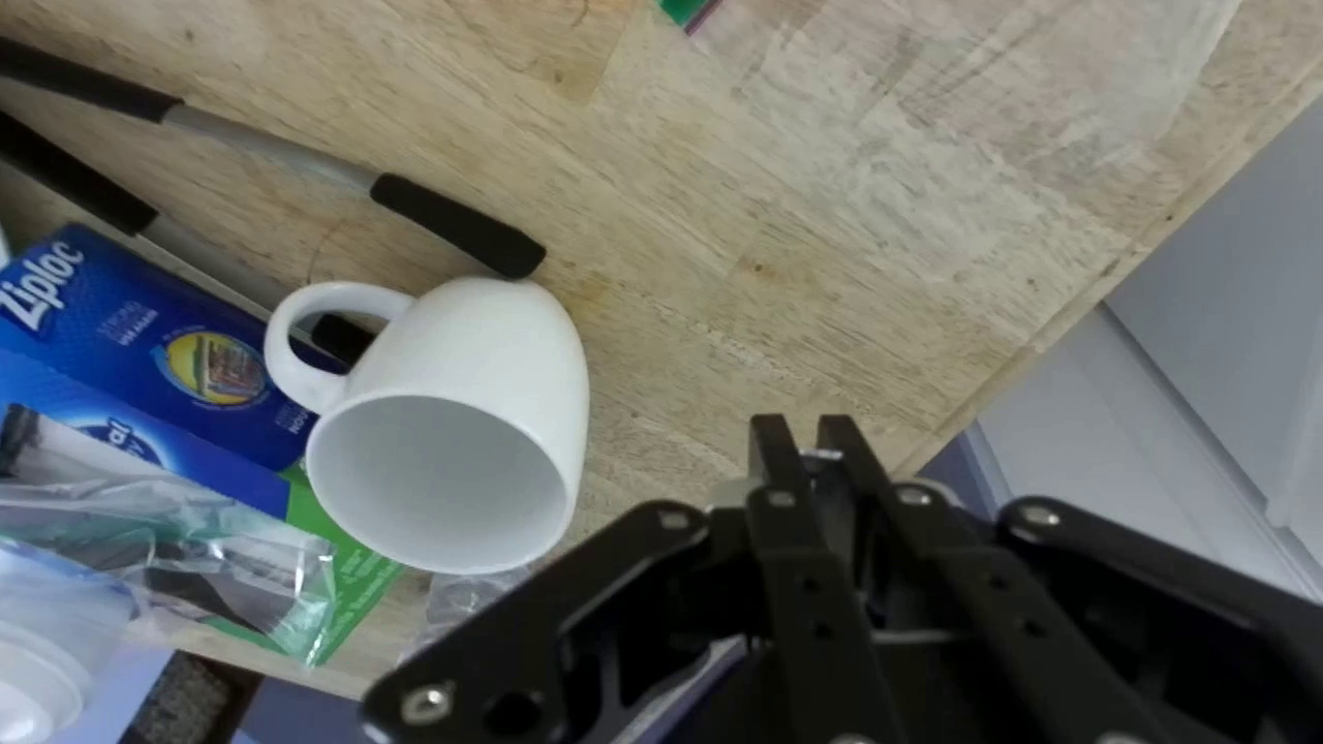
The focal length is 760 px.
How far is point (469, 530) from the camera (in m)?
0.302
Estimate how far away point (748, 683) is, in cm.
8.9
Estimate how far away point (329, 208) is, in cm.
32.4
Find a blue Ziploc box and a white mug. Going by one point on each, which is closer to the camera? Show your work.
Blue Ziploc box: at (155, 332), depth ≈ 32.0 cm
White mug: at (486, 368), depth ≈ 25.8 cm
Compare the depths: 25.8 < 32.0
Closer to the camera: white mug
